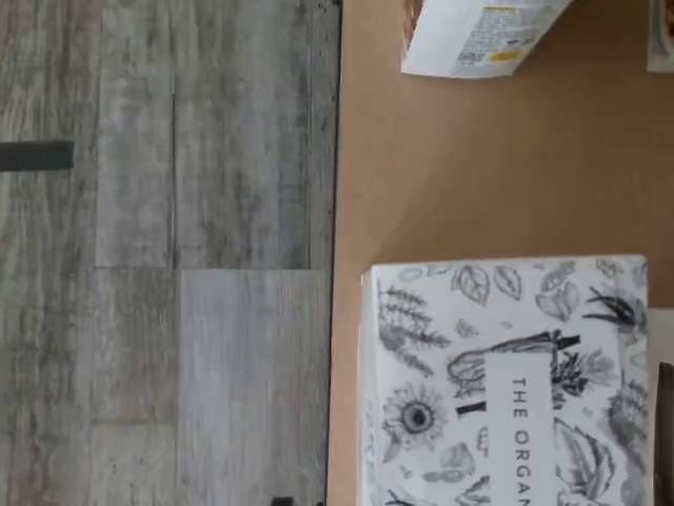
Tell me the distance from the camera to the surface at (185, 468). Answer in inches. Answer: approximately 15.6 inches
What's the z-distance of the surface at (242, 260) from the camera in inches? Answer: approximately 15.8 inches
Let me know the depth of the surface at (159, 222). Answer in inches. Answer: approximately 15.9 inches
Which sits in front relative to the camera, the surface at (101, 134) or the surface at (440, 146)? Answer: the surface at (440, 146)
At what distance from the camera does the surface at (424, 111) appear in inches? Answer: approximately 13.1 inches
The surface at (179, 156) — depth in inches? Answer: approximately 15.9 inches
